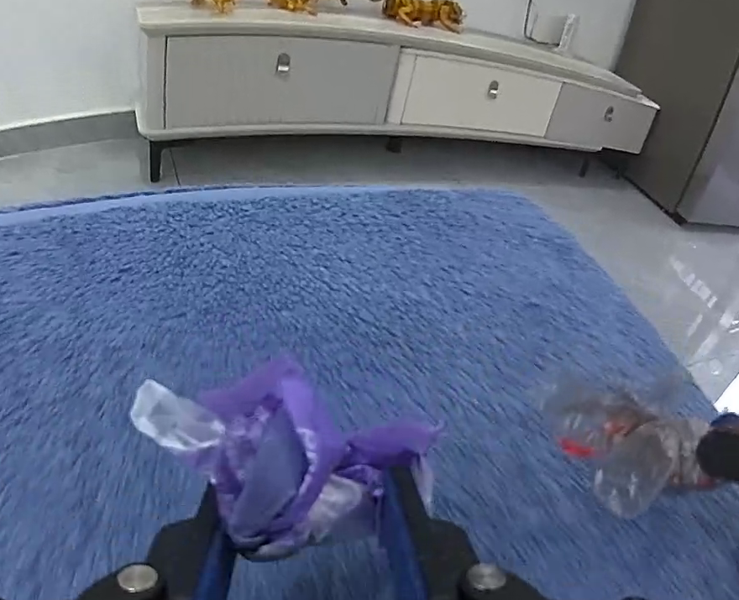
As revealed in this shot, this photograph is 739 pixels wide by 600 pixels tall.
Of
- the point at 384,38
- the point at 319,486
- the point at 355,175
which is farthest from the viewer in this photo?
the point at 355,175

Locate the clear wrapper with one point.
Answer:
[622, 443]

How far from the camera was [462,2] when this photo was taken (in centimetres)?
144.4

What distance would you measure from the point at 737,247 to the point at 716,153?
1.748 feet

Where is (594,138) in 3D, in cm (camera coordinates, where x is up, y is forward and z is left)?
(59.0, 168.1, -82.0)

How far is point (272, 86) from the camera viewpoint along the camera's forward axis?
3.725 feet

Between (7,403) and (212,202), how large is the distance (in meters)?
0.158

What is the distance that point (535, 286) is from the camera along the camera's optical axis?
0.281 m

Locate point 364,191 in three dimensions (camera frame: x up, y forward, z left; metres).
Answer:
(0.067, 0.316, 0.002)

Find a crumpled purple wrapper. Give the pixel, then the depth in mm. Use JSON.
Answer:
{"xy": [279, 461], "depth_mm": 90}

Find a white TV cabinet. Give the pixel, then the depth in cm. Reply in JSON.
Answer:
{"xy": [363, 75], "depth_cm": 120.9}

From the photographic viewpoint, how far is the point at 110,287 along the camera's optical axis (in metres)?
0.206

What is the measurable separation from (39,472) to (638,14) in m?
2.317

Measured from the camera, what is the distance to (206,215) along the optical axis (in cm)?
26.2

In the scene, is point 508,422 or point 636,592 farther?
point 508,422

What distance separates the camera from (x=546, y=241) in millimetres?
327

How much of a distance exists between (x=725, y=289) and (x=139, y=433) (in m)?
1.846

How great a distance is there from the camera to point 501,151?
1775 mm

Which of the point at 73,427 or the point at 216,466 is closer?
the point at 216,466

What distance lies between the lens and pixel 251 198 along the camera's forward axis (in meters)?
0.282
